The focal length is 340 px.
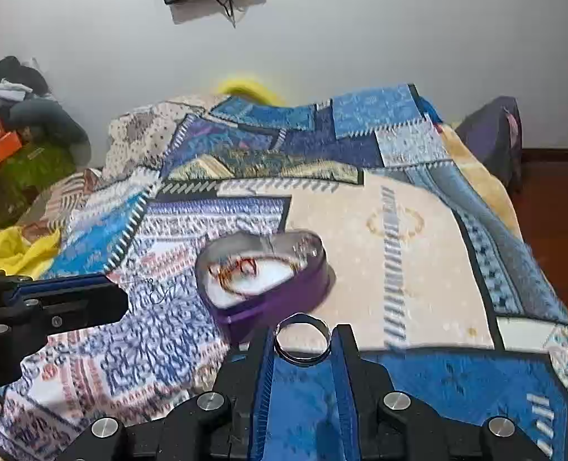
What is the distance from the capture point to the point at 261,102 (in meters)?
1.434

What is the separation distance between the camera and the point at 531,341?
0.557 feet

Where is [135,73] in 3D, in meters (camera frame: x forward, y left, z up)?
(1.413, 0.703, 0.752)

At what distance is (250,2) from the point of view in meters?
1.202

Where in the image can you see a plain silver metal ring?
(302, 341)

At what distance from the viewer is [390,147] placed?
2.030ft

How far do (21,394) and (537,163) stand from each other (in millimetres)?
2026

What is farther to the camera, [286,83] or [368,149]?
[286,83]

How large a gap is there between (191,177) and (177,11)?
4.149ft

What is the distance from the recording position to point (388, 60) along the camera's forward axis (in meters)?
1.286

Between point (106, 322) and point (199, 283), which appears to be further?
point (199, 283)

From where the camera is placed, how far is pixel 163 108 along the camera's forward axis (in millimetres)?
725

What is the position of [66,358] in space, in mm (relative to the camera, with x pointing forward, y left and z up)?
(213, 167, -94)

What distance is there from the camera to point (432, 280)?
9.04 inches

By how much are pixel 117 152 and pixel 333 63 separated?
1.004 m

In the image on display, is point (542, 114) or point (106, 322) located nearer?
point (106, 322)

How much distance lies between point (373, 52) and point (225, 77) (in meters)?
0.645

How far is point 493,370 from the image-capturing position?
0.513 feet
